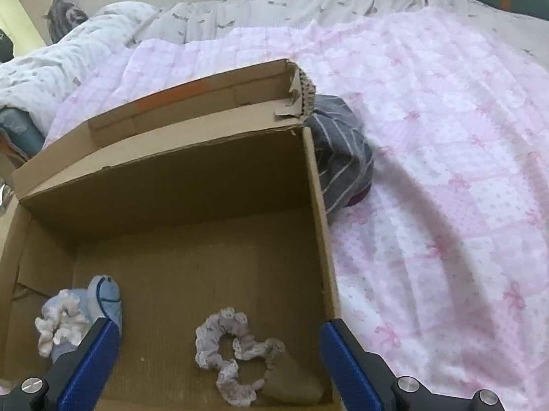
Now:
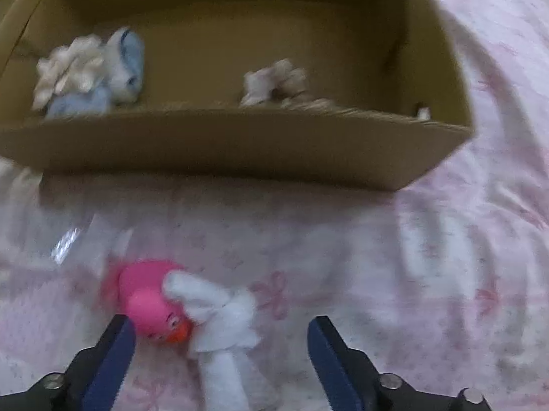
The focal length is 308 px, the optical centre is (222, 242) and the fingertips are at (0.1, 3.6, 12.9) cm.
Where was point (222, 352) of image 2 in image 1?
out of view
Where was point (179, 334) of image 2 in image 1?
out of view
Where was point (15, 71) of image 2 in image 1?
[19, 314]
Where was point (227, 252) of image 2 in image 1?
out of view
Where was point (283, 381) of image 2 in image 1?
out of view
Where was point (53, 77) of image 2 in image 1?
[49, 333]
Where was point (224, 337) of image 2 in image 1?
out of view
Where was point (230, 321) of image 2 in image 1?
out of view
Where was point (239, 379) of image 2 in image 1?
out of view
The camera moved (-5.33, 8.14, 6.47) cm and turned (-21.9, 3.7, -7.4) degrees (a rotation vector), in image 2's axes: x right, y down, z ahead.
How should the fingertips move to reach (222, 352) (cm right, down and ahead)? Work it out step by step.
Match in image 1: out of view, so can't triangulate
Depth by eye: about 13.6 cm
Right of the camera: about 0.0 cm
Down from the camera: about 5.1 cm
Offset = (right, down, depth) - fingertips = (0.0, 5.1, 13.6) - (0.1, 3.6, 12.9) = (-0.1, 1.5, 0.7) cm
If I closed now, would that point be between the fingertips? maybe
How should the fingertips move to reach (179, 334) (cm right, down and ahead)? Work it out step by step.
Match in image 1: out of view, so can't triangulate
Depth by eye: about 13.8 cm
Right of the camera: about -2.0 cm
Down from the camera: about 4.3 cm
Offset = (right, down, depth) - fingertips = (-2.0, 4.3, 13.8) - (0.1, 3.6, 12.9) = (-2.1, 0.7, 0.9) cm
If I closed now, would that point be between the fingertips? maybe
